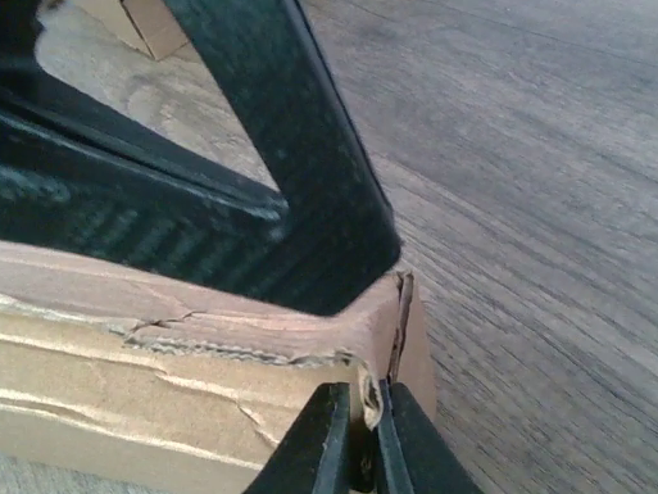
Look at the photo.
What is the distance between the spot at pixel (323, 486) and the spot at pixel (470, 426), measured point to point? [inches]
Around 5.2 in.
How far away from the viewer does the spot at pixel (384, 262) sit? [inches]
Roughly 2.6 in from the viewpoint.
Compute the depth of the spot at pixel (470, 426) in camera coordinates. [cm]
Roughly 18.0 cm.
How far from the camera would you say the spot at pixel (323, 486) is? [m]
Close to 0.064 m.
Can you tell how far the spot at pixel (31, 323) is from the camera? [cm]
Close to 13.4 cm.
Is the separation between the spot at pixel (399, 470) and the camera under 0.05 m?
No
